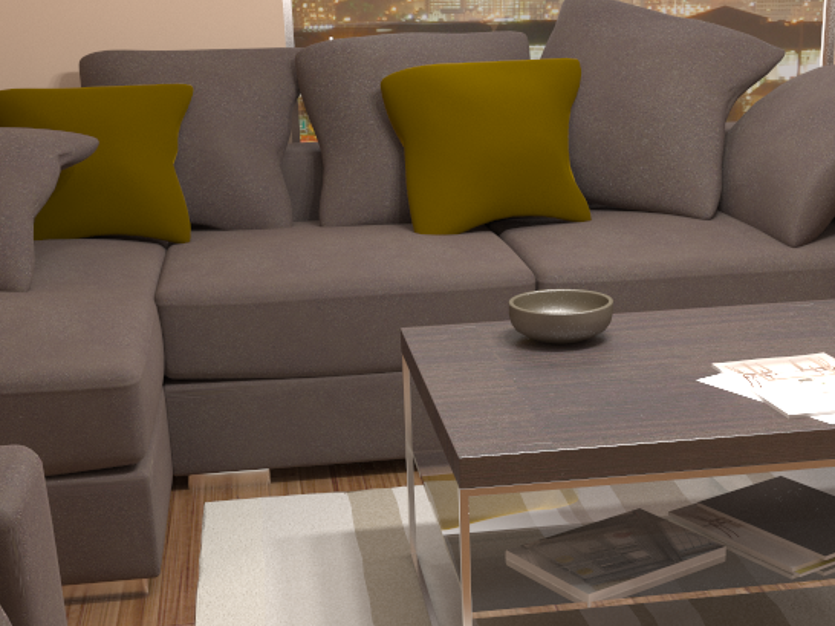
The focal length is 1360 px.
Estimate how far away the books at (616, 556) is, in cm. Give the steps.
Edge pixels: (506, 560), (725, 549)
Real span: about 41.0 cm
Apparent span = sqrt((725 - 506)^2 + (560 - 549)^2) = 219 px
Distance from the camera = focal length * real span / apparent span = 1360 * 41.0 / 219 = 254.6 cm
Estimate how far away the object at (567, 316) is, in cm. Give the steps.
Edge pixels: (509, 316), (612, 316)
Real span: about 21.9 cm
Apparent span = 612 - 509 = 103 px
Distance from the camera = focal length * real span / apparent span = 1360 * 21.9 / 103 = 289.2 cm
